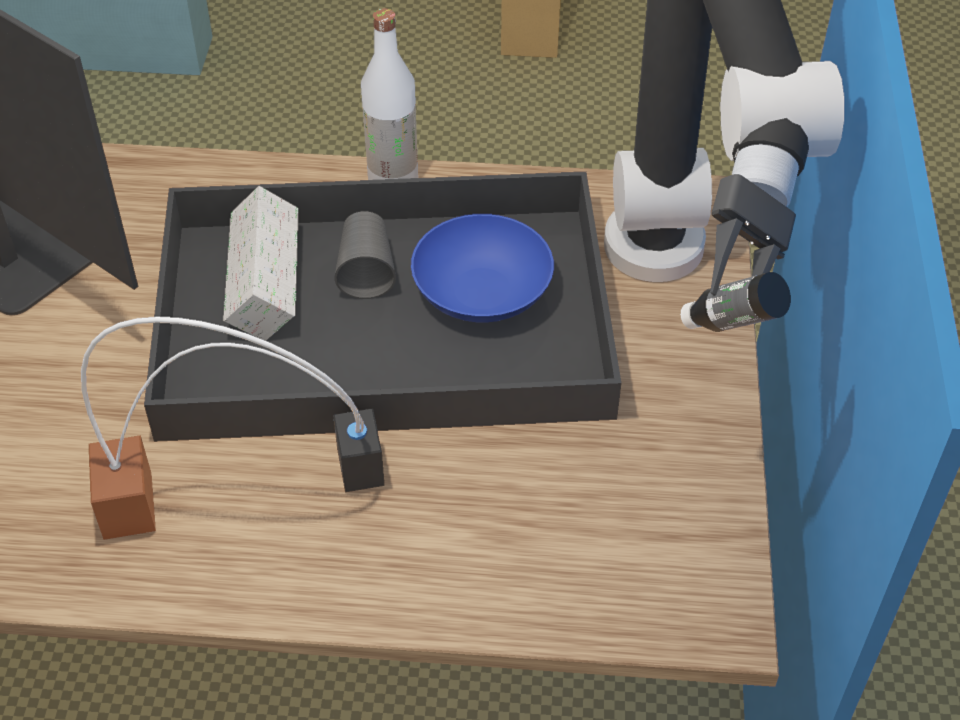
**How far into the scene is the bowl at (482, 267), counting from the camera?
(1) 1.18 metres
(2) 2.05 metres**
(2)

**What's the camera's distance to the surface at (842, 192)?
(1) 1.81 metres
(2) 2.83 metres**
(1)

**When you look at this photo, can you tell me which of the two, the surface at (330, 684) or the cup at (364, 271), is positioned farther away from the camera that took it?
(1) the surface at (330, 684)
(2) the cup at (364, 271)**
(1)

